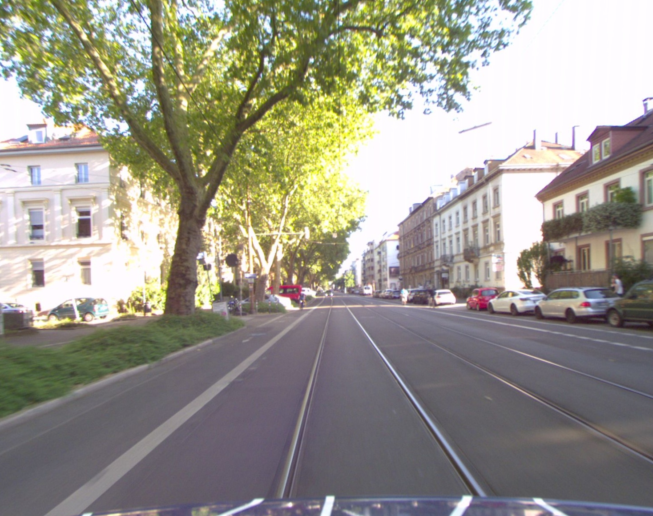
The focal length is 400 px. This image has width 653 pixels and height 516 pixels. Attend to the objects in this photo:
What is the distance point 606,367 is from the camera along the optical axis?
803 centimetres

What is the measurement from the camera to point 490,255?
39.9 m

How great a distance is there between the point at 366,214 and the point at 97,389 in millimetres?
44998

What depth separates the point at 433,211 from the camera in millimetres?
61346

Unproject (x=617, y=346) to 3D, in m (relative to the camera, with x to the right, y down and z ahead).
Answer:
(8.05, 2.46, 10.94)

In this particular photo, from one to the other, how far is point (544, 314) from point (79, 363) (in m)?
18.1

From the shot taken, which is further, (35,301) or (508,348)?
(35,301)

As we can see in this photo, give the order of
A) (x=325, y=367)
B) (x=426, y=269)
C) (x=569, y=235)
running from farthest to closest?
(x=426, y=269)
(x=569, y=235)
(x=325, y=367)

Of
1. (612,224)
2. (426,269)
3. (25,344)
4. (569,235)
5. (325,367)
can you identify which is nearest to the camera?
(325,367)

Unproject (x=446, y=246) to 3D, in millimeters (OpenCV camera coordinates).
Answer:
(16309, -1360, 55087)

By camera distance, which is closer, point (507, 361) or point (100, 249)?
point (507, 361)

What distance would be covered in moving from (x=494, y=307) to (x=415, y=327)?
31.1 ft

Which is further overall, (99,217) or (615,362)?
(99,217)

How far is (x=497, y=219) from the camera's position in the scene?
38.4 meters

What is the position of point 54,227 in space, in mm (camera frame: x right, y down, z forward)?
(-20165, -2167, 30643)

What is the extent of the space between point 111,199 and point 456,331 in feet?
88.3

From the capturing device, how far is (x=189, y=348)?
38.3 feet

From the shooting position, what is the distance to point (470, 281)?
46.1 metres

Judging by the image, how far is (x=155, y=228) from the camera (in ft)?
125

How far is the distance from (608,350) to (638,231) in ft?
48.6

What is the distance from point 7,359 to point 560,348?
11939 millimetres

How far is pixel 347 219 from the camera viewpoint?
4874 centimetres

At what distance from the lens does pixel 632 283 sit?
65.4ft
